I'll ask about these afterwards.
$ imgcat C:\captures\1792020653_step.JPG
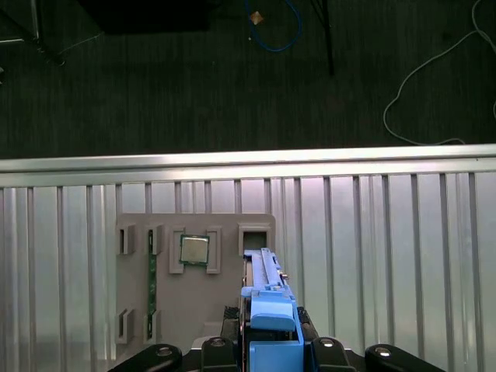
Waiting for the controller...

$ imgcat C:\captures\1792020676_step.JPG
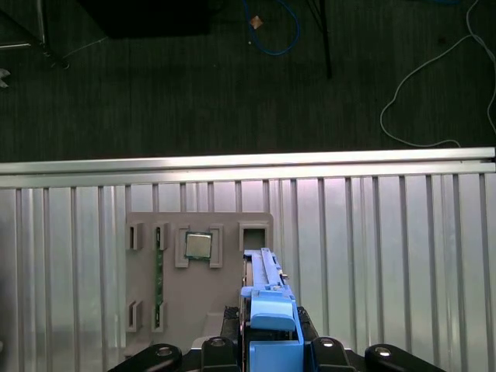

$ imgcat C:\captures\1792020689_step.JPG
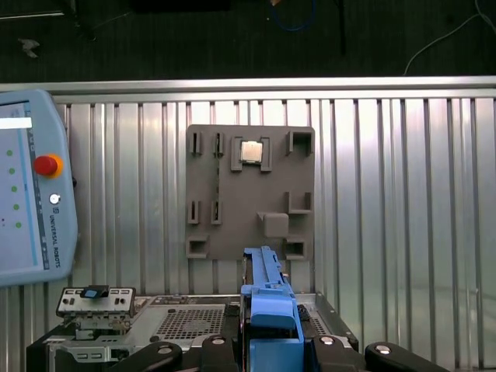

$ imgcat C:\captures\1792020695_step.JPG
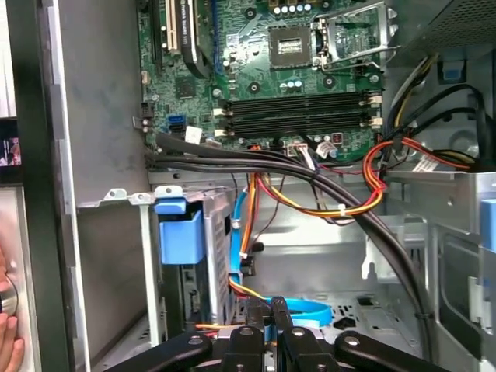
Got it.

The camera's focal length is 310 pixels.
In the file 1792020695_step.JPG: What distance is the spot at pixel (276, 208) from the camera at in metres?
0.33 m

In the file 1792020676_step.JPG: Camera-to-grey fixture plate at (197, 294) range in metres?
0.43 m

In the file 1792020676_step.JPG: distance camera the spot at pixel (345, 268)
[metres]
0.44 m

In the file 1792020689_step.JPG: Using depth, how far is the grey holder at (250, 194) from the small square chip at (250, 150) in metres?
0.07 m

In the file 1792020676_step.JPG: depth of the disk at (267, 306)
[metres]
0.12 m

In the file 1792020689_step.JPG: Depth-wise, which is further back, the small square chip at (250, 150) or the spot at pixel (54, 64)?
The spot at pixel (54, 64)

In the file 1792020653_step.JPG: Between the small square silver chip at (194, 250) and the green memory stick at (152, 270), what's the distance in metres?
0.06 m

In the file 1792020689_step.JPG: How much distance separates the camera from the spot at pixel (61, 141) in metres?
0.46 m

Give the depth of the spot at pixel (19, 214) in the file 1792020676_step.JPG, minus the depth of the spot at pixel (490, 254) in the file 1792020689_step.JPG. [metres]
-0.07 m

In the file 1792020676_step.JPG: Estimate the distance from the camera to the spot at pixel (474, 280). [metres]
0.44 m

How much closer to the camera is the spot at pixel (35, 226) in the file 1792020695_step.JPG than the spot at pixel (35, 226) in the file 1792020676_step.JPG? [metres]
0.26 m

